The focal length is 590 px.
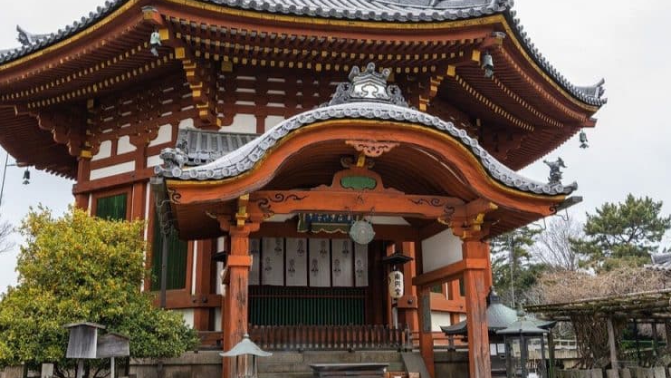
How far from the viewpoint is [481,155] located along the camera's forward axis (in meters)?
9.00

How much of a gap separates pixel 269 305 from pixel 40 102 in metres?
6.84

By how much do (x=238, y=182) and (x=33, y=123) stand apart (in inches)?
355

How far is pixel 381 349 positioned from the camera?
441 inches

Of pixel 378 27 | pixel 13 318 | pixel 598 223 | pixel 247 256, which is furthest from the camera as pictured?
pixel 598 223

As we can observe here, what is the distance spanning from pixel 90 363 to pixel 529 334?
20.3ft

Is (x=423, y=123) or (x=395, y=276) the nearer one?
(x=423, y=123)

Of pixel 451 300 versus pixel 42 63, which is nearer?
pixel 42 63

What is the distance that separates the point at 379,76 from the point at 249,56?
9.72 ft

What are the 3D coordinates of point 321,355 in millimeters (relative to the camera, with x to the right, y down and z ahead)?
(-270, 3027, 10621)

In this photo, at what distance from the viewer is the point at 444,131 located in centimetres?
881

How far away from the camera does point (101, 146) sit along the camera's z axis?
1345 cm

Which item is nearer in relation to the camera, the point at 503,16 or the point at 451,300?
the point at 503,16

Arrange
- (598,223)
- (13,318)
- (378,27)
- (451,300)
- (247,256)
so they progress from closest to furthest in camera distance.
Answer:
1. (13,318)
2. (247,256)
3. (378,27)
4. (451,300)
5. (598,223)

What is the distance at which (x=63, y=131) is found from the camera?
13.4m

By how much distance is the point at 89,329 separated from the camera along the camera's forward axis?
7.16m

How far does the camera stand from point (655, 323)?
12340 millimetres

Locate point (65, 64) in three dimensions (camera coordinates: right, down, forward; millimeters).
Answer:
(-5354, -2466, 11297)

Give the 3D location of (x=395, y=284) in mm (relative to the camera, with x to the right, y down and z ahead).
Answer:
(1203, 1935, 12035)

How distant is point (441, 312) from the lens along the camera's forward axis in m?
15.1

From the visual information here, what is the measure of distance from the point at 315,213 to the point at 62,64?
20.0 feet

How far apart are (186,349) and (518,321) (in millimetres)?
4938

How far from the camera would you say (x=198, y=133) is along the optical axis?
1083cm
